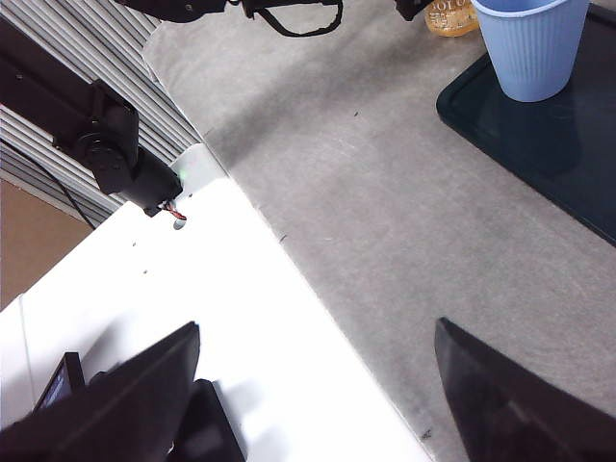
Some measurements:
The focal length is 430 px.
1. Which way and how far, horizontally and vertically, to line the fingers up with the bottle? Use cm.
13.1 centimeters to the right and 11.0 centimeters up
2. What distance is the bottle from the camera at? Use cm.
42.5 centimeters
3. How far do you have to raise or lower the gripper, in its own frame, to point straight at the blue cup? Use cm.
8.8 centimeters up
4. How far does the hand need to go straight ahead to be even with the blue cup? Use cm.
23.1 centimeters
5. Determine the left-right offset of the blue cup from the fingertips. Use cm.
15.1 centimeters to the right
